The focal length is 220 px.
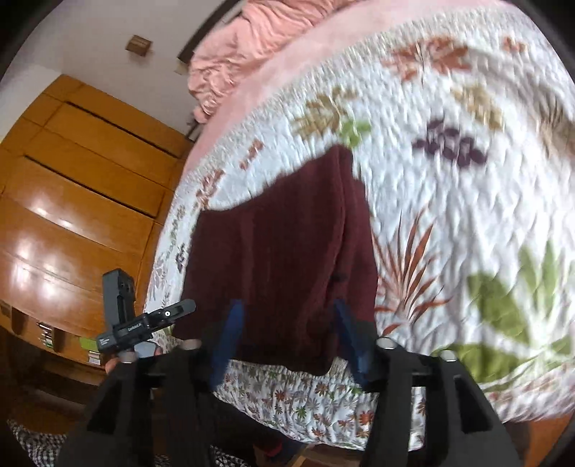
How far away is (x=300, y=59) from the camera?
542mm

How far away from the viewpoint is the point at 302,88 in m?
0.417

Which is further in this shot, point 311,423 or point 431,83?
point 431,83

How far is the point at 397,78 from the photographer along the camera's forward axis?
225 mm

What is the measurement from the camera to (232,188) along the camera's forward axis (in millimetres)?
450

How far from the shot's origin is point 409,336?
0.459 ft

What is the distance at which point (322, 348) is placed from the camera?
16.9cm

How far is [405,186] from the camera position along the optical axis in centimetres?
18.7

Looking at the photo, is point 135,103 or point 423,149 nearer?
point 423,149

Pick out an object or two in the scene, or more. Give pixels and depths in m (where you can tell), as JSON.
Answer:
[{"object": "pink blanket", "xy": [244, 65], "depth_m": 0.888}, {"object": "wooden wardrobe", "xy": [72, 201]}]

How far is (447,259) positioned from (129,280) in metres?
0.394

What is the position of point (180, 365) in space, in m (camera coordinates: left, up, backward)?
(0.037, -0.043, -0.063)

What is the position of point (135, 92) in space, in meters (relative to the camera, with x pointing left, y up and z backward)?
(1.668, 1.685, -1.568)

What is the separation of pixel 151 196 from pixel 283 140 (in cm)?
200.4

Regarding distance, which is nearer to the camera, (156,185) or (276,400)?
(276,400)

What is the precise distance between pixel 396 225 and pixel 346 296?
0.261ft

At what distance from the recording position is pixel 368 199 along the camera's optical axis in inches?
8.42

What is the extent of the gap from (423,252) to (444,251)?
0.018 m
